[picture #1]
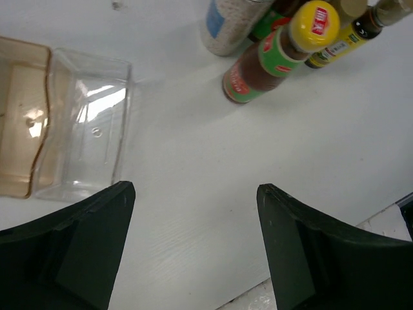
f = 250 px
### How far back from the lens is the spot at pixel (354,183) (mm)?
395

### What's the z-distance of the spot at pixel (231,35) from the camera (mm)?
292

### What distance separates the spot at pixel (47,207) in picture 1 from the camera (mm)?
319

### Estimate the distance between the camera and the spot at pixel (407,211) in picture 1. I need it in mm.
410

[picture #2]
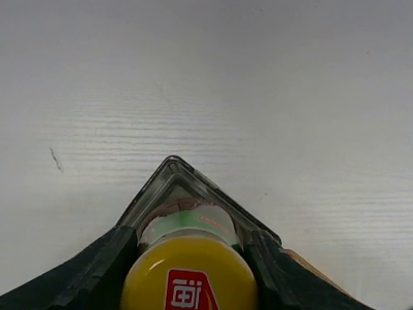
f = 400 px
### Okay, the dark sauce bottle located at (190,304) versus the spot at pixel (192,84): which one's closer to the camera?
dark sauce bottle located at (190,304)

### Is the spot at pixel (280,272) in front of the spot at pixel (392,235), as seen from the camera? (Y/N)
Y

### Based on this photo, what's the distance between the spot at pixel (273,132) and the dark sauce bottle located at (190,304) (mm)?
212

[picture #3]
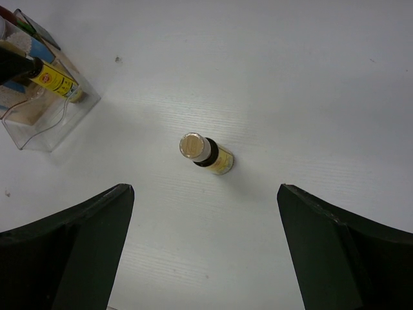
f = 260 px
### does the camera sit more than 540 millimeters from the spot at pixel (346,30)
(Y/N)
N

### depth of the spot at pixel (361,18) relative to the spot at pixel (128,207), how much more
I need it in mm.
239

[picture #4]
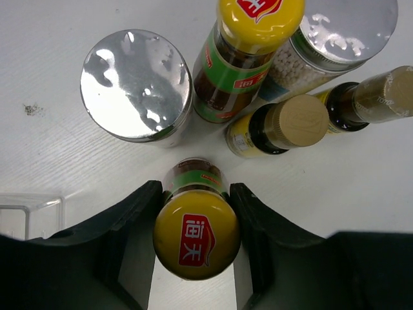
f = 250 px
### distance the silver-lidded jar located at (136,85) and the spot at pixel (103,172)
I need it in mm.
170

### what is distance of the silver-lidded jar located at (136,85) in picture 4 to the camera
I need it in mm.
126

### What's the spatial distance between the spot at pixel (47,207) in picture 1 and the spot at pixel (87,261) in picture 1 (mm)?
277

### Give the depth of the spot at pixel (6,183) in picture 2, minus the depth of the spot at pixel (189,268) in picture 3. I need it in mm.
-119

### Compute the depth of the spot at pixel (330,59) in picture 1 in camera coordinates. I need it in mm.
337

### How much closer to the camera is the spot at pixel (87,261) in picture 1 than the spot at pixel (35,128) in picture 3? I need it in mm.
428

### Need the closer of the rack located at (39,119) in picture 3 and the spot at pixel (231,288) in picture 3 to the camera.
spot at pixel (231,288) in picture 3

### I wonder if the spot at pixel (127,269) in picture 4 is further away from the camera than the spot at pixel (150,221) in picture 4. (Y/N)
N

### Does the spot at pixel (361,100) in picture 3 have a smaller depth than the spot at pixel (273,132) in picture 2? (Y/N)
N

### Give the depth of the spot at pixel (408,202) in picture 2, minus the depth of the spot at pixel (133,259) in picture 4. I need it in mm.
194

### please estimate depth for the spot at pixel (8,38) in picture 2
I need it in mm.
289

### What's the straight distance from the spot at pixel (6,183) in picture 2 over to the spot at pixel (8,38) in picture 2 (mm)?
102

